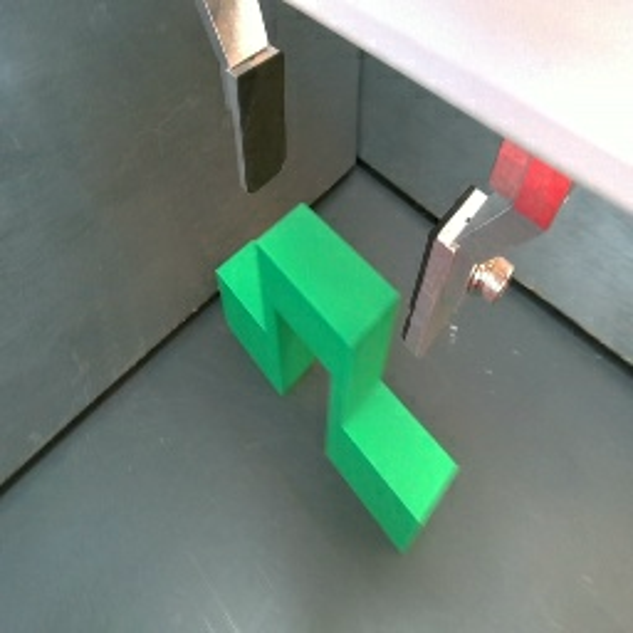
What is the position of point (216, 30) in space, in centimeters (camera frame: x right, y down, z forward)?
(-3.3, -7.6, 13.6)

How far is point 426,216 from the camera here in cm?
33.4

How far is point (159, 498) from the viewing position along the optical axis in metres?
0.225

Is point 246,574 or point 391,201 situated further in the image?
point 391,201

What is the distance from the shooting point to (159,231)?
0.859ft

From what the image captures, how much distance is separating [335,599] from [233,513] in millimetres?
66

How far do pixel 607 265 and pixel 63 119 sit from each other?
1.162 feet

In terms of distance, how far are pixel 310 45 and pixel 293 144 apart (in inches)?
2.37

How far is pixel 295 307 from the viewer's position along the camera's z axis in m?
0.178

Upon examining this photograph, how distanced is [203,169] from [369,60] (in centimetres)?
17.3

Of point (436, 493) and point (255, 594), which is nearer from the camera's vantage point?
point (436, 493)

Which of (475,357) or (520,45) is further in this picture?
(475,357)

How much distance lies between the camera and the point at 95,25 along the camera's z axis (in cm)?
23.7

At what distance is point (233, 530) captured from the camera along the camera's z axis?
0.714 feet

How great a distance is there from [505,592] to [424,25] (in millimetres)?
217

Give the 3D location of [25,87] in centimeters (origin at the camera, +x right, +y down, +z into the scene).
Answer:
(-16.2, -9.9, 21.9)

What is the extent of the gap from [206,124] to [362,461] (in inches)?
8.05

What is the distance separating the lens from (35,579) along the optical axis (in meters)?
0.205

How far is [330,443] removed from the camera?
22.4 cm

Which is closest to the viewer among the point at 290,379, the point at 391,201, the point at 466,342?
the point at 290,379

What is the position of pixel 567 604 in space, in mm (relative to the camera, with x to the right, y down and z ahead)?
(136, 112, 202)

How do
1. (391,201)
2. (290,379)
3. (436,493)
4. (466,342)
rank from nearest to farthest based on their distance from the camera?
(436,493), (290,379), (466,342), (391,201)

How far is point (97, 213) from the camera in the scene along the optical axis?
0.790ft
